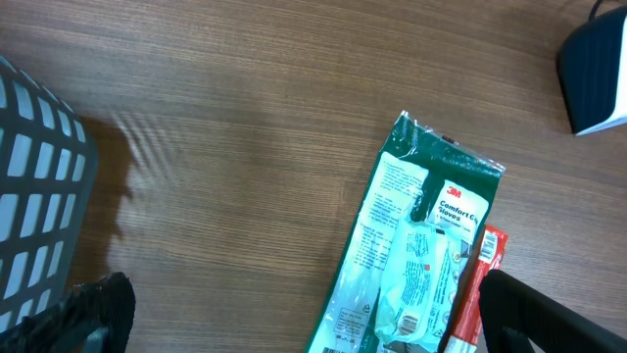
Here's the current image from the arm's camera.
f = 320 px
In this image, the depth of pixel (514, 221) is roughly 353 mm.
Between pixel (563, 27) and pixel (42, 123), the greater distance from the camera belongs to pixel (563, 27).
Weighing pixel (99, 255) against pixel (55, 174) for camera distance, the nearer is pixel (55, 174).
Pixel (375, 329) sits 282 mm from the camera.
